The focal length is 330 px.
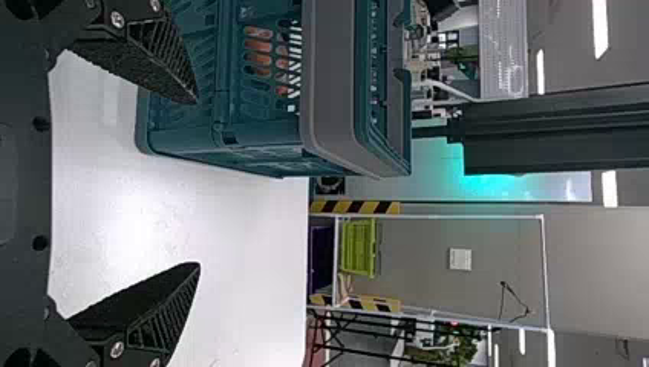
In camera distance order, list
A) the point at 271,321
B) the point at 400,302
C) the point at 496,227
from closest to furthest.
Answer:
1. the point at 271,321
2. the point at 496,227
3. the point at 400,302

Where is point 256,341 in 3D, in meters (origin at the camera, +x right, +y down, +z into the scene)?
(-0.123, 0.269, 0.556)

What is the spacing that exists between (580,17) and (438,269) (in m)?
4.266

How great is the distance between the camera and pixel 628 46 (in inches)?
125.23

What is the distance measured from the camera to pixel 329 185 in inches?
97.76

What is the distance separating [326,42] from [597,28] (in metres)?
4.748

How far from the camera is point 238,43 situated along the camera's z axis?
0.319 metres

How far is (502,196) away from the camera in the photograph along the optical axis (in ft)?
6.694

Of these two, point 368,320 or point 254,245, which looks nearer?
point 254,245

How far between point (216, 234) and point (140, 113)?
0.193 m

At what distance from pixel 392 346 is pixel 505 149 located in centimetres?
238.2

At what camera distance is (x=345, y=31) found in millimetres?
269

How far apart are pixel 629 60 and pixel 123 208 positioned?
14.181 ft

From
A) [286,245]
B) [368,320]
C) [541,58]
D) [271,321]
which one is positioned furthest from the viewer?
[541,58]

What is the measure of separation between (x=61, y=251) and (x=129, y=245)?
6.3cm

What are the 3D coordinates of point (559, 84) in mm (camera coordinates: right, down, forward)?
(3266, -1383, 4676)

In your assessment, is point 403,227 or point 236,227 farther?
point 403,227

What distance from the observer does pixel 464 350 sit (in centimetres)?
277.6

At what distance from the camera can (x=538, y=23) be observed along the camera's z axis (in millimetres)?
5762

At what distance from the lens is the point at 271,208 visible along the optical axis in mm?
613

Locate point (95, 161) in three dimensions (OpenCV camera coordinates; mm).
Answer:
(-216, -19, 304)

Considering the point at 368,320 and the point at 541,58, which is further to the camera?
the point at 541,58

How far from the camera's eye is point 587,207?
72.88 inches
